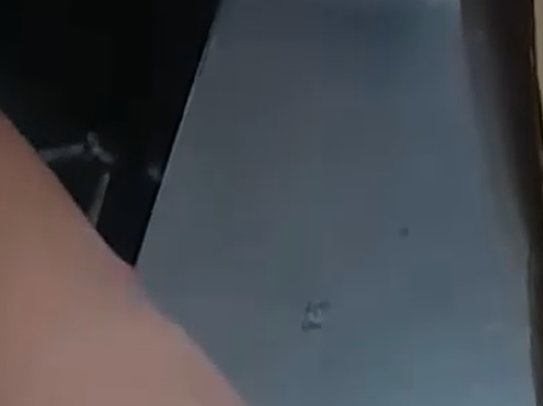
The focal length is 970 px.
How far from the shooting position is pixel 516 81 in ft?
1.403

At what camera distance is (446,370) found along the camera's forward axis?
61.4 cm

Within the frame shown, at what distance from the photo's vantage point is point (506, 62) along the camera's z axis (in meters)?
0.420

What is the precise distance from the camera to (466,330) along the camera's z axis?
59.0cm

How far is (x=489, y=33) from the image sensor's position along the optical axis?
1.332 feet

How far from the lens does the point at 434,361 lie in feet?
2.060

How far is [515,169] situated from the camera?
1.630ft

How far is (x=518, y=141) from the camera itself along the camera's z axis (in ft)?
1.537

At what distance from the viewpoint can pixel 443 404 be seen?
642mm
